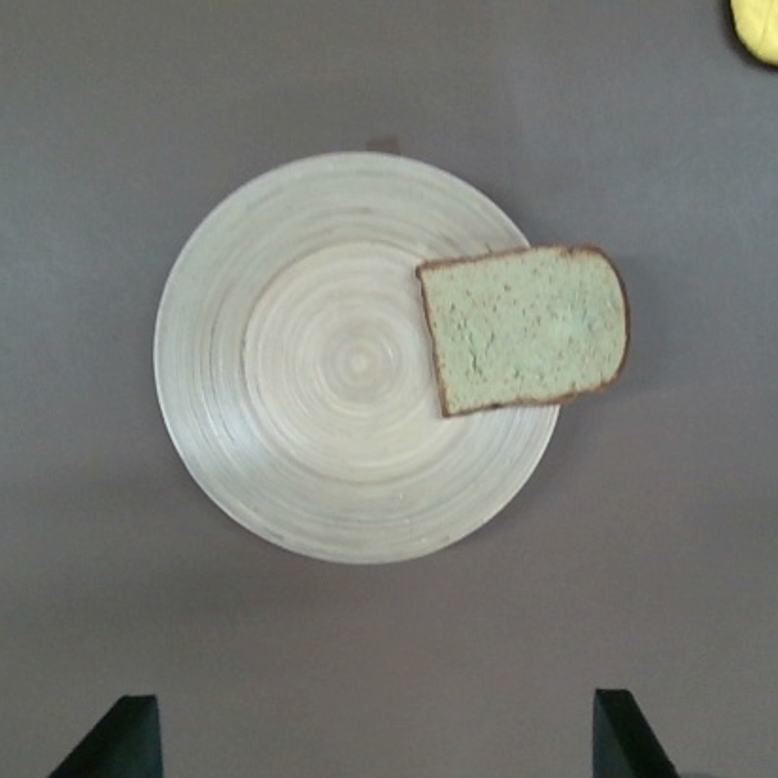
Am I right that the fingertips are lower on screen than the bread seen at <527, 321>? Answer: yes
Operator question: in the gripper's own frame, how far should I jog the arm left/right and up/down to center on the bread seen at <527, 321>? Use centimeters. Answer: 8 cm right and 11 cm up
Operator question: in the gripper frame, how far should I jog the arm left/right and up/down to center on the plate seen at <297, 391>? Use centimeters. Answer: 9 cm left and 6 cm up
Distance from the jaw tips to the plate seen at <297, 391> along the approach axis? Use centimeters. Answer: 41 cm
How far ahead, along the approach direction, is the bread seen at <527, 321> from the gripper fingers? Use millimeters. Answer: 358 mm
